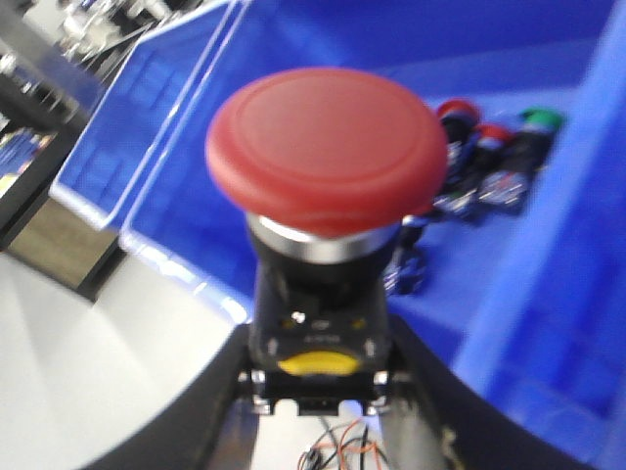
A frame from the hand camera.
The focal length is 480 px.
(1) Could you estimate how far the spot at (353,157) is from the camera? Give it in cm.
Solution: 7.0 cm
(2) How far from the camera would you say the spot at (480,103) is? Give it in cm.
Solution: 44.9 cm
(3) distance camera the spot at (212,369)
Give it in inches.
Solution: 3.4 in
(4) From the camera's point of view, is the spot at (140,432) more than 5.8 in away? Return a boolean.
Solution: False
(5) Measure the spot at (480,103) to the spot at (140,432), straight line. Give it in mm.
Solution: 445 mm
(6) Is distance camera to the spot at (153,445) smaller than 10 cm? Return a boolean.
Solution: True
